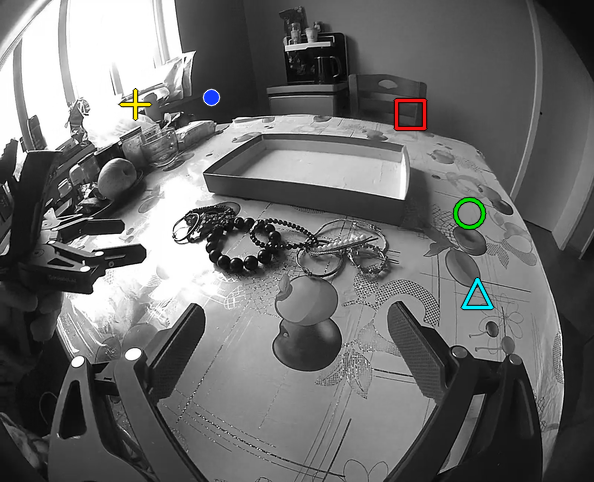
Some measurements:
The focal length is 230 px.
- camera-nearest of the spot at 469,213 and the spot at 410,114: spot at 469,213
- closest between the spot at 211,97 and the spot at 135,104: spot at 135,104
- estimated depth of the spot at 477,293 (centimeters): 17
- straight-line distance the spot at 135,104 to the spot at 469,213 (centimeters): 122
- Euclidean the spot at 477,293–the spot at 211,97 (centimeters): 147
